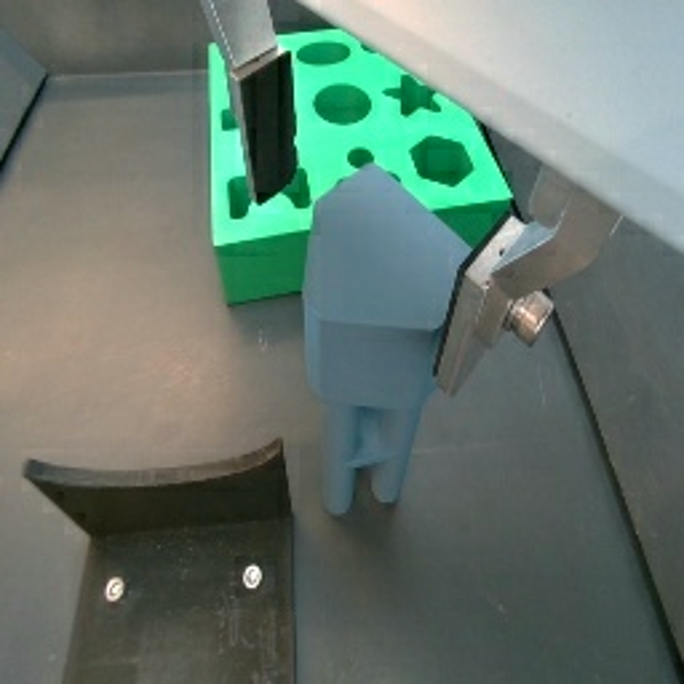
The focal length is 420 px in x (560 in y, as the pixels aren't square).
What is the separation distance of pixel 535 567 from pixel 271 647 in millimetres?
156

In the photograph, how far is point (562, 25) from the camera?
0.06 metres

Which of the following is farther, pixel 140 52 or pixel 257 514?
pixel 140 52

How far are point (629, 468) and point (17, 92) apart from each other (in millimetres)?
621

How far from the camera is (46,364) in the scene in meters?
0.31

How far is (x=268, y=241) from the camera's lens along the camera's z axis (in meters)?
0.30

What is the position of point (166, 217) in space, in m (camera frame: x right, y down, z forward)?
(-0.153, -0.085, 0.379)

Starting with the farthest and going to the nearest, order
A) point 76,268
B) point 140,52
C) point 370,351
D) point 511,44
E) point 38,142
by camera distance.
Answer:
point 140,52 → point 38,142 → point 76,268 → point 370,351 → point 511,44

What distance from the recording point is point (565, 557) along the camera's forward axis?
0.815ft

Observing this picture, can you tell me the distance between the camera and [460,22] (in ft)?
0.23

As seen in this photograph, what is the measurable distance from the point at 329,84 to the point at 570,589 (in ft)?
1.17

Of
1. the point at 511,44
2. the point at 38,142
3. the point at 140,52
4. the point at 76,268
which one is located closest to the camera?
the point at 511,44

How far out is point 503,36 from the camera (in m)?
0.07

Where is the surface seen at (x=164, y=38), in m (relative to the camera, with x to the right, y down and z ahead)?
(-0.197, -0.264, 0.479)

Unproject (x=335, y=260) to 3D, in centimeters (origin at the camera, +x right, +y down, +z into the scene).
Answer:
(0.0, -2.2, 14.8)

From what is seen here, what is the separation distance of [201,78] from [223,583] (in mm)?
431

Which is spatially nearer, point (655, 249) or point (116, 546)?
point (116, 546)

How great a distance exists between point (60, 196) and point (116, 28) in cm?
18.3

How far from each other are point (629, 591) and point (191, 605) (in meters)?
0.25

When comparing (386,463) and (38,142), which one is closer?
(386,463)

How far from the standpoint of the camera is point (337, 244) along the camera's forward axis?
5.98 inches

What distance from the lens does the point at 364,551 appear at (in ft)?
0.82

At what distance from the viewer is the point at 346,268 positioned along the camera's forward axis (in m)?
0.15
